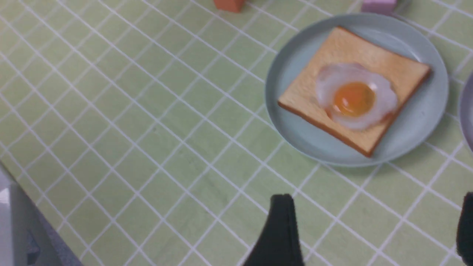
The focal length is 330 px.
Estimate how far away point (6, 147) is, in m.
0.456
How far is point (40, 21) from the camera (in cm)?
53.3
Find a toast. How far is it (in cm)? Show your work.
Pixel: (345, 48)
Edges: (310, 60), (399, 112)
Apparent size = √((399 - 310)² + (112 - 60)²) = 103 px
Real size ≈ 11.1 cm
Distance = focal length · real size / apparent size = 330 · 11.1 / 103 = 35.6 cm
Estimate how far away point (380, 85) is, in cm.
34.9
